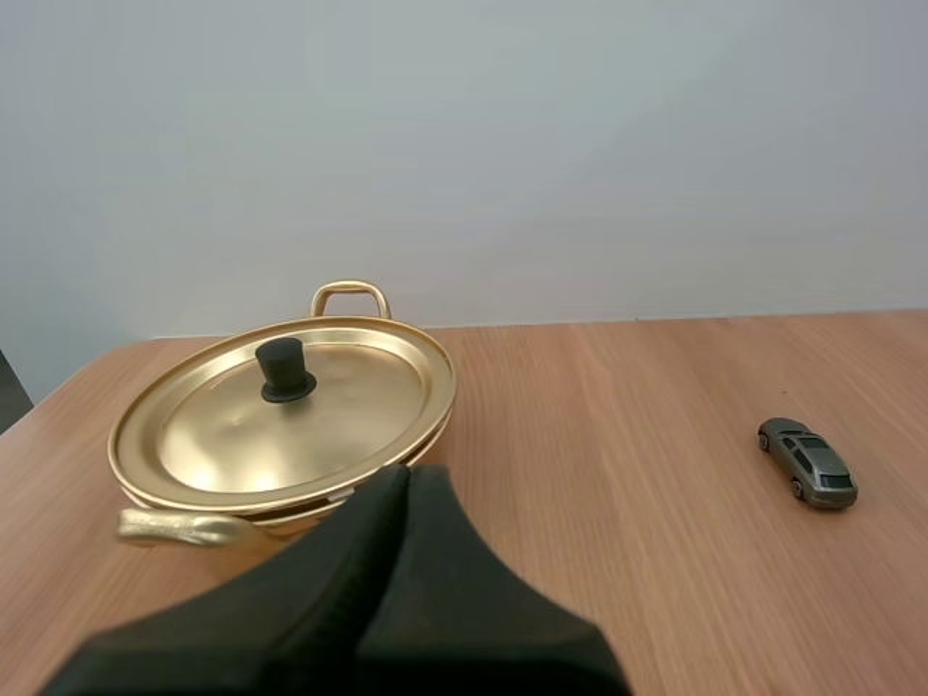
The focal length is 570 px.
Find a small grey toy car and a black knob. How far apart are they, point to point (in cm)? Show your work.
Small grey toy car: at (811, 461), depth ~ 29.8 cm
Black knob: at (287, 371), depth ~ 27.2 cm
Difference across the image ~ 27.4 cm
Depth difference = 29.8 - 27.2 = 2.6 cm
Straight-line distance = sqrt(difference across the image**2 + depth difference**2) = sqrt(27.4**2 + 2.6**2) = 27.5 cm
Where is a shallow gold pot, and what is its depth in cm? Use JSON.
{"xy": [283, 421], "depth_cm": 26.3}
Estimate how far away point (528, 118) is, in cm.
41.6
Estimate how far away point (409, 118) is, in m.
0.42
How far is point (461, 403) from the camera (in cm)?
40.2
